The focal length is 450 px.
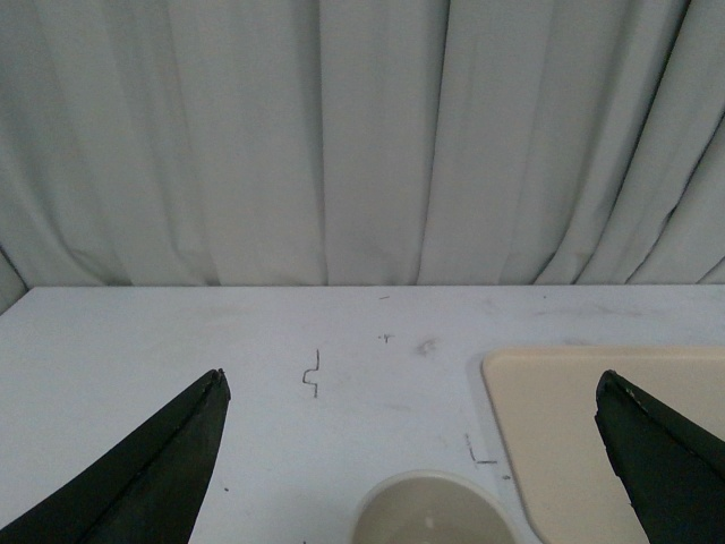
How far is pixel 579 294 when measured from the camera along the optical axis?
61.5 cm

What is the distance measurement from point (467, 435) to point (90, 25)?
1.665 feet

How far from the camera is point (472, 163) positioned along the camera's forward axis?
501 millimetres

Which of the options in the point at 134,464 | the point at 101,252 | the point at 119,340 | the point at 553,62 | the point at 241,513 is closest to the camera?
the point at 134,464

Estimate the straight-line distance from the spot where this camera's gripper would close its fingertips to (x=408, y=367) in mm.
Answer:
390

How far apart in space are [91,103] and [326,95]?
23.7cm

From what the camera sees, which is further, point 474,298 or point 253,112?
point 474,298

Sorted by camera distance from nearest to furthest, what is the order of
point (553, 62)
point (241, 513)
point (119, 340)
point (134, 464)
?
point (134, 464) < point (241, 513) < point (553, 62) < point (119, 340)

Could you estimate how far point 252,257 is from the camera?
0.58 m

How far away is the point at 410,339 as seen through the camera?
0.52 metres

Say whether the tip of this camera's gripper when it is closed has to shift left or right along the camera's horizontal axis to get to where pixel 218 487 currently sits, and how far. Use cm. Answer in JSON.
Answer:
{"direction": "left", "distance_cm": 12.4}

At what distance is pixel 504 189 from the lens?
0.52 m

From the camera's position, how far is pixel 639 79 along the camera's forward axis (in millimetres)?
458

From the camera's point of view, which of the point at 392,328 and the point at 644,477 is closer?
the point at 644,477

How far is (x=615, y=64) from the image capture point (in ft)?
1.49

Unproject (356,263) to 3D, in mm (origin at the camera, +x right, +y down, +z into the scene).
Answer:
(-7, -19, 588)

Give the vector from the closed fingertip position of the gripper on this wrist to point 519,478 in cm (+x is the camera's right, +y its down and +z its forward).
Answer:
(11.8, 14.1, 26.2)

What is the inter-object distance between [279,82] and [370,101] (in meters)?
0.09

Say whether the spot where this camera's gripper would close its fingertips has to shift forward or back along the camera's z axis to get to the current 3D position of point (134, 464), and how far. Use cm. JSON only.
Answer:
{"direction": "back", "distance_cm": 3.2}

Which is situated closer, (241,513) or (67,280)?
(241,513)

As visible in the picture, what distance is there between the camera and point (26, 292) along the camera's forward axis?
60.8 cm

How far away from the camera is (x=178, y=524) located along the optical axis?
81mm

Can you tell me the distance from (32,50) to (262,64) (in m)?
0.22

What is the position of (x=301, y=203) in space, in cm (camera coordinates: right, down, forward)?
(-7.0, -8.8, 53.1)

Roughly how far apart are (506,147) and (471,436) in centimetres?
30.4

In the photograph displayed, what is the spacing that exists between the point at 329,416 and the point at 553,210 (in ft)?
1.20

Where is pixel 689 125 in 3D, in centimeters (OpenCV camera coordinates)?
(35.4, -16.5, 48.3)
